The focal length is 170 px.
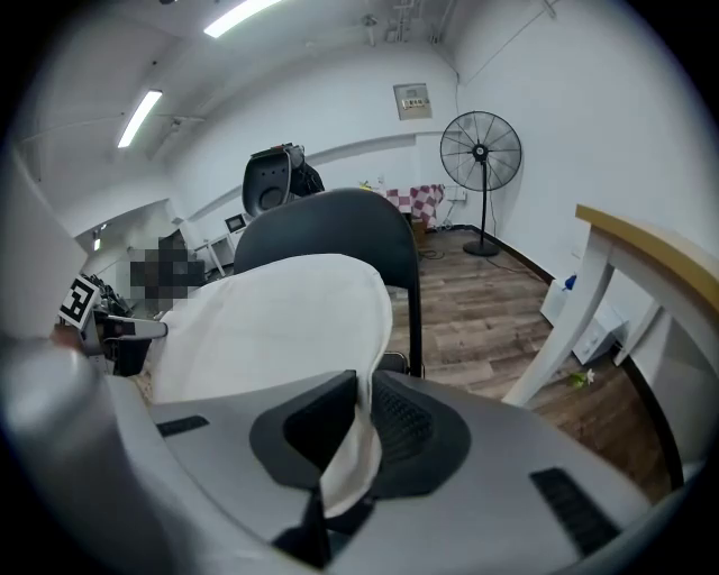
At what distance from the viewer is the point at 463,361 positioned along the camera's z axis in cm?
71.4

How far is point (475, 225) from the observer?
2.139m

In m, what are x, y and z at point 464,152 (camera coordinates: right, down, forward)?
(0.969, -1.303, 1.215)

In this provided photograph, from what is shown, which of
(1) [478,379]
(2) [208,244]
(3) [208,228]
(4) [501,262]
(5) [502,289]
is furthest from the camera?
(3) [208,228]

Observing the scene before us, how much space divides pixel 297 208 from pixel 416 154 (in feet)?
8.174

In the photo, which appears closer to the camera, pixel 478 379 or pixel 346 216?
pixel 346 216

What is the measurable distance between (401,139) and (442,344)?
2.536 metres

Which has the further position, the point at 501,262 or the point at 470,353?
the point at 501,262

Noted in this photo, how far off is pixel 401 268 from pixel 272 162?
109.5cm

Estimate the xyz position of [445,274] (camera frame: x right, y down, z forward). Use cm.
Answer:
(71.3, -12.0, 137.9)

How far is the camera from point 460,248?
5.783 ft

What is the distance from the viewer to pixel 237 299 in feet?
0.645

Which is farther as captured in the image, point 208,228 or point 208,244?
point 208,228

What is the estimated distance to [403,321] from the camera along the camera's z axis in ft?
3.362

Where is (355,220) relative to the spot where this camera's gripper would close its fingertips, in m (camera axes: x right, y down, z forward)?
(-0.006, -0.174, 0.182)

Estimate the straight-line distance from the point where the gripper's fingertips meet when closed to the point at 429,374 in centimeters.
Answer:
75.8

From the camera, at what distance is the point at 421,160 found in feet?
6.328

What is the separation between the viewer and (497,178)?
118.4 centimetres

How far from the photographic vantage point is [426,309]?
1073mm

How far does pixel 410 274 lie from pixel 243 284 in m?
0.253

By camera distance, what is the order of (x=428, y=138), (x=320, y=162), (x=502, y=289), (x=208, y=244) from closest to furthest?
(x=502, y=289), (x=428, y=138), (x=320, y=162), (x=208, y=244)

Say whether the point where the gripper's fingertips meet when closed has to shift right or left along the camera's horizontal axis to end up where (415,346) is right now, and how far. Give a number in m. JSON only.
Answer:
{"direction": "right", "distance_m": 0.099}

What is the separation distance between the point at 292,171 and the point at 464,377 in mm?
1447

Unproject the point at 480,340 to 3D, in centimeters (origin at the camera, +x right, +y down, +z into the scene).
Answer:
(62.3, 27.9, 77.7)

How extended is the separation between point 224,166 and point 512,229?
4.278 meters

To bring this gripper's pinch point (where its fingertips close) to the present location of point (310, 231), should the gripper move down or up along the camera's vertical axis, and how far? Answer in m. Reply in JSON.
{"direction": "up", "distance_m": 0.162}

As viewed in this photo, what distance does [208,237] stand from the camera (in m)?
2.915
